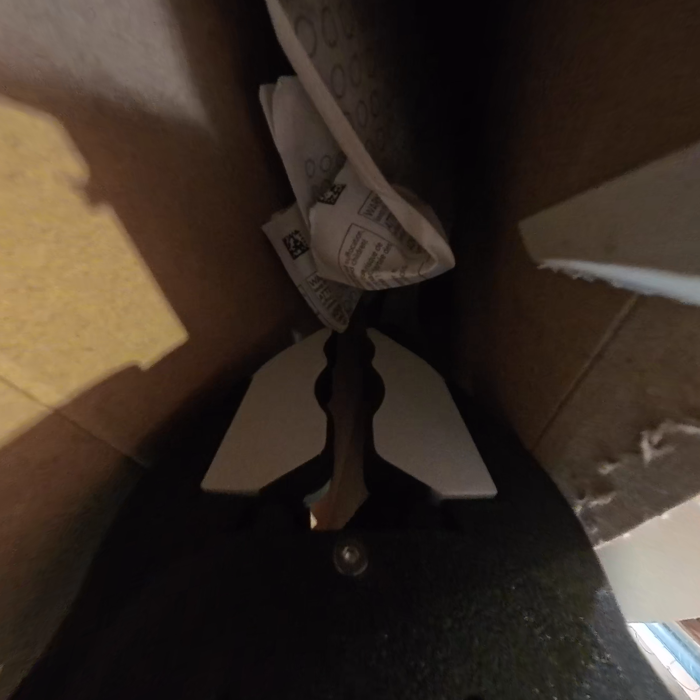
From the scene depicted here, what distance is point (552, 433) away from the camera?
6.8cm

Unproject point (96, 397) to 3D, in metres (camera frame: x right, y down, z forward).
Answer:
(-0.059, 0.011, 0.069)

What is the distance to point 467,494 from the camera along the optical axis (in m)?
0.06

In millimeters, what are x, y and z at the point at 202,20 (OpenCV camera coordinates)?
(-37, -82, 73)

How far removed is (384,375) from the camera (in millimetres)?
98

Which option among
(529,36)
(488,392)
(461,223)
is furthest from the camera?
(461,223)

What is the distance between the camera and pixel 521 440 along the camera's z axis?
0.08 meters

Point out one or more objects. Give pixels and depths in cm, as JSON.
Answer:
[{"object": "brown cardboard box", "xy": [197, 212], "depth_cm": 8.3}, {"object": "crumpled white paper bag", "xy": [363, 242], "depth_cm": 10.0}]

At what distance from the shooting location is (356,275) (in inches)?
4.16

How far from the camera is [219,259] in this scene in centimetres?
9.3

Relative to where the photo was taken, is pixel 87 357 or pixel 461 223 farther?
pixel 461 223

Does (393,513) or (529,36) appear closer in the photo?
(529,36)

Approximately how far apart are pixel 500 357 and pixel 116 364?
104 mm

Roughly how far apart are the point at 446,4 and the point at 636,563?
2.659 feet

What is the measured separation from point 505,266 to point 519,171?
0.02 meters

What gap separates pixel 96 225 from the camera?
0.06 metres

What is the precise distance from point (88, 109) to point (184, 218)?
26 millimetres

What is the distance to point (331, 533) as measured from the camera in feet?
0.17
